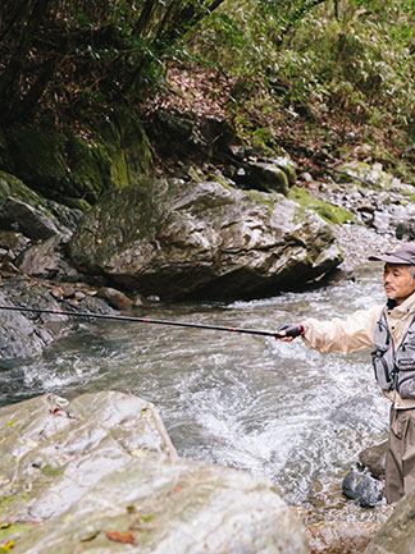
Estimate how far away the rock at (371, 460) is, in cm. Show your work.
Edges: (382, 442), (381, 479)
True span ≈ 26.8 cm
Apparent span = √((382 - 381)² + (479 - 442)²) = 37 px
Focal length ≈ 580 px
Depth = focal length × true span / apparent span = 580 × 26.8 / 37 = 420.1 cm
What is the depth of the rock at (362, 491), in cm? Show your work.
Edges: (341, 489), (383, 489)
True span ≈ 26.8 cm
Apparent span = 383 - 341 = 42 px
Depth = focal length × true span / apparent span = 580 × 26.8 / 42 = 370.1 cm
